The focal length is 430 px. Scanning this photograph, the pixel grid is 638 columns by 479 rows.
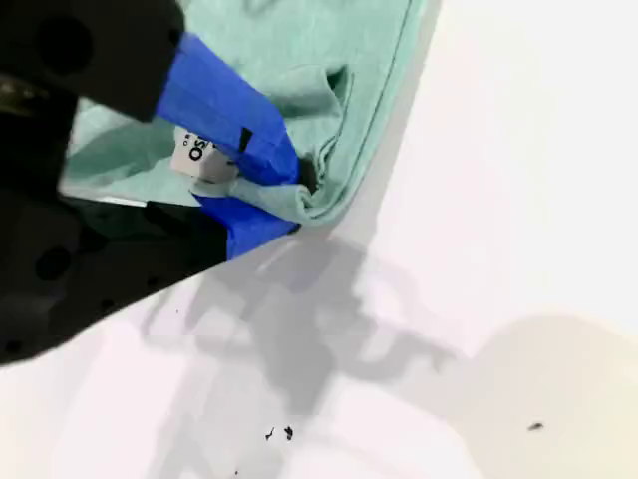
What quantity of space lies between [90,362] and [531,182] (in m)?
0.18

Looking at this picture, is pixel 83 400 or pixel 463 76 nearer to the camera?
pixel 463 76

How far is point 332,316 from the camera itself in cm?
11.8

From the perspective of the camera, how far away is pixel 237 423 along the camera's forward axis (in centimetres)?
13.5

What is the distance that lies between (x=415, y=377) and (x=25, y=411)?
0.673 ft

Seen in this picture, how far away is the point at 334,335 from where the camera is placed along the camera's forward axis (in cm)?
11.7

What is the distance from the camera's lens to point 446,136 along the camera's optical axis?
0.337 feet

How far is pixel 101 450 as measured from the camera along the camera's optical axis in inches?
6.84

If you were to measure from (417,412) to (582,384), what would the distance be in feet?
0.12

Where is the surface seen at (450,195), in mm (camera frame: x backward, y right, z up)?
(-102, 26, 9)

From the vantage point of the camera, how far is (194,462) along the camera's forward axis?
14.4 centimetres

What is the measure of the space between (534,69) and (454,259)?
0.158ft

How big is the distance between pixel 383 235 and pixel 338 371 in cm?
4.3

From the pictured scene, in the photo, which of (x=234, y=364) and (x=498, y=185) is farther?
(x=234, y=364)

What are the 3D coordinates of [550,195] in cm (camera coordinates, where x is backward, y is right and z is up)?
(-9.0, 4.3, 0.8)

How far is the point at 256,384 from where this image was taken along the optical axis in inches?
5.18

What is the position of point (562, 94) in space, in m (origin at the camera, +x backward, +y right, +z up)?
(-0.090, 0.045, 0.031)

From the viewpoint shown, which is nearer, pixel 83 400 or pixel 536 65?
pixel 536 65

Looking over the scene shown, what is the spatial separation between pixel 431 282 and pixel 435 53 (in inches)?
2.41

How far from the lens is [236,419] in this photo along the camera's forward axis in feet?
0.45

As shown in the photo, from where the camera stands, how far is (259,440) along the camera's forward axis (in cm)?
13.0
